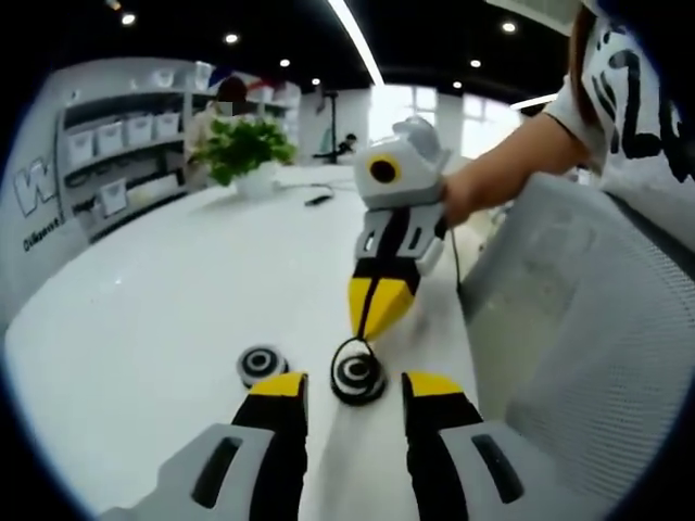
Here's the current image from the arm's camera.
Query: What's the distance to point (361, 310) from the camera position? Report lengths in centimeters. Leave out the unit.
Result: 16.7
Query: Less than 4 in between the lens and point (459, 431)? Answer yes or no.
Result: yes
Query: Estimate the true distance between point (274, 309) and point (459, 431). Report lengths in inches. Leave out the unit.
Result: 9.0
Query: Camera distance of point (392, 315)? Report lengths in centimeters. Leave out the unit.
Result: 16.1
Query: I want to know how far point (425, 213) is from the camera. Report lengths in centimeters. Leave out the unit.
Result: 19.4
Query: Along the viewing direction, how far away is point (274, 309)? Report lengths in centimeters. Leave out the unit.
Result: 24.7
